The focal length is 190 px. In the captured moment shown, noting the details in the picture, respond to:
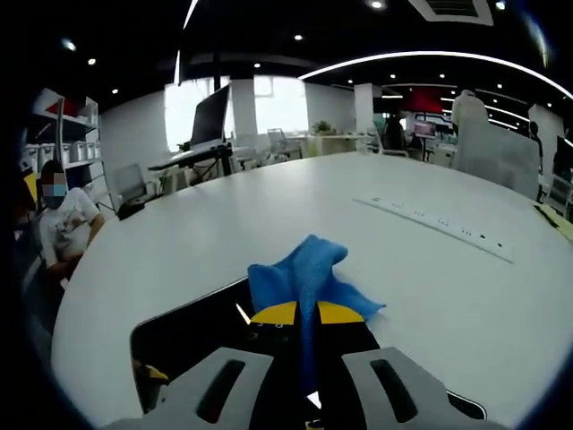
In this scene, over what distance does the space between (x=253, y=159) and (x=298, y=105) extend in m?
2.198

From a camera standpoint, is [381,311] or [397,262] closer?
[381,311]

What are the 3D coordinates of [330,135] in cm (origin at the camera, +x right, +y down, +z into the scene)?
(66.4, -177.3, 364.7)

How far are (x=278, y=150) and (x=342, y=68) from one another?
3.052 metres

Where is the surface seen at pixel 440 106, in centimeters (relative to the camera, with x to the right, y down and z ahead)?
(184.5, -149.6, 161.0)

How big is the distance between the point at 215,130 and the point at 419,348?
0.778 metres

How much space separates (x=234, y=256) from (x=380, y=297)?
0.512 feet

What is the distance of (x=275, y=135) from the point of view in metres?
3.795

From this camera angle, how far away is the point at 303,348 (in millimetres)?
80

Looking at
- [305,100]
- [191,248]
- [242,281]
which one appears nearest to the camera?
[242,281]

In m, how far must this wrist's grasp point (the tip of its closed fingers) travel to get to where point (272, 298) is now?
0.031

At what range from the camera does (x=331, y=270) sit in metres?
0.136

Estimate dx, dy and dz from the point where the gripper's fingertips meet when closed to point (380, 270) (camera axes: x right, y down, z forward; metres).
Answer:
(0.066, -0.008, 0.037)

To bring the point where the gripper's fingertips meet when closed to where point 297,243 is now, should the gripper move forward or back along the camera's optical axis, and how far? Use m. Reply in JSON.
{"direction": "forward", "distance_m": 0.090}

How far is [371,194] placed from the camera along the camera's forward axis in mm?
344

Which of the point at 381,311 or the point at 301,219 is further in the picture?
the point at 301,219

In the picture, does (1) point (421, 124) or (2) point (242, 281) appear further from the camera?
(1) point (421, 124)

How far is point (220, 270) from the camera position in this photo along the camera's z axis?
0.592 feet

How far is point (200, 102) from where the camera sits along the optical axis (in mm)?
694

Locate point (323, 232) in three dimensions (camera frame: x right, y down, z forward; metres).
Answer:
(0.031, 0.015, 0.235)

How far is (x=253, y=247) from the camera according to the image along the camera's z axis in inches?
8.53

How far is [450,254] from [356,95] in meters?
6.399

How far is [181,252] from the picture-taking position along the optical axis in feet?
0.700

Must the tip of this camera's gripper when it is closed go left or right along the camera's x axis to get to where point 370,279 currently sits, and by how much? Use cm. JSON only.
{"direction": "right", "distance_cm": 5.2}

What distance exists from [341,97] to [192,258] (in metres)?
6.731

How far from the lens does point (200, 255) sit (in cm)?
20.5

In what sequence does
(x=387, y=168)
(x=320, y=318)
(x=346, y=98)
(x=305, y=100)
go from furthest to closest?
1. (x=346, y=98)
2. (x=305, y=100)
3. (x=387, y=168)
4. (x=320, y=318)
